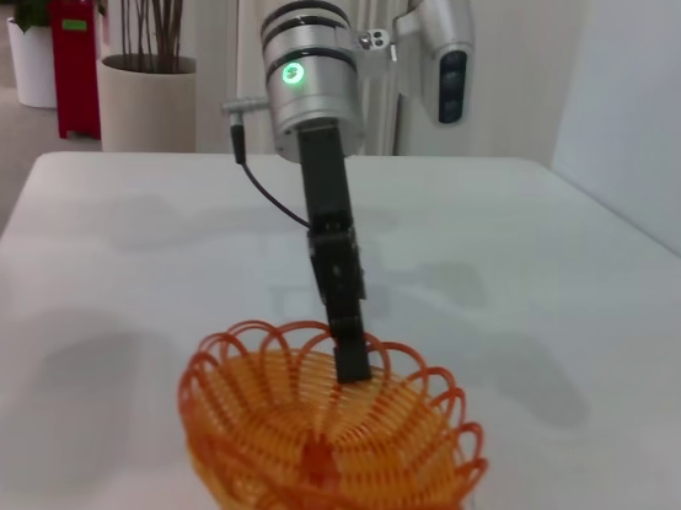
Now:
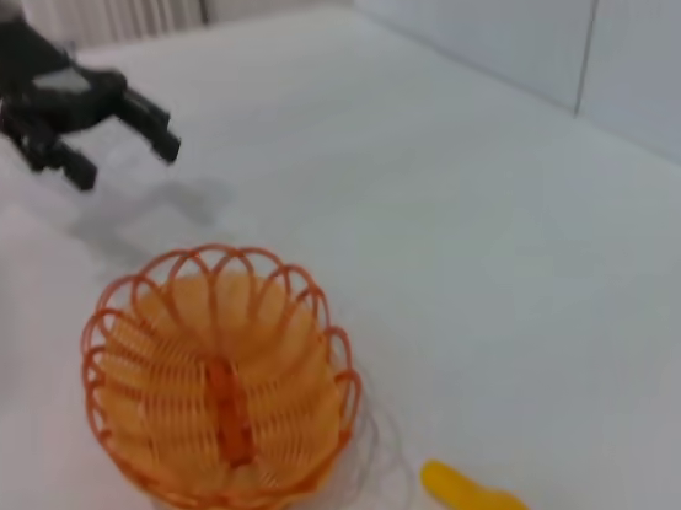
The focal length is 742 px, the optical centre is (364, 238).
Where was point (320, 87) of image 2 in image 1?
[500, 224]
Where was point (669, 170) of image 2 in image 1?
out of view
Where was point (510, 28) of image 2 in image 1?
out of view
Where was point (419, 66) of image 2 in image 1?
[609, 231]
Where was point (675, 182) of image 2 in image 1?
out of view
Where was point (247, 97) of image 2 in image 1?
[425, 215]
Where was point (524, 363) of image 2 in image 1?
out of view
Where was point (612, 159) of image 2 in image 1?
out of view
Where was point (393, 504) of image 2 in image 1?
out of view
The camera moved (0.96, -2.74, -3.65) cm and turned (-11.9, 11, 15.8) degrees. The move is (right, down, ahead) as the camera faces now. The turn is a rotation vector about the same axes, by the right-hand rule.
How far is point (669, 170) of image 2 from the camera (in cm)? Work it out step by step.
In image 1: out of view, so can't triangulate
Estimated depth ≈ 58.9 cm
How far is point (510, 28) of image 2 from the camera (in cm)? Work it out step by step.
In image 1: out of view, so can't triangulate
Estimated depth ≈ 72.5 cm
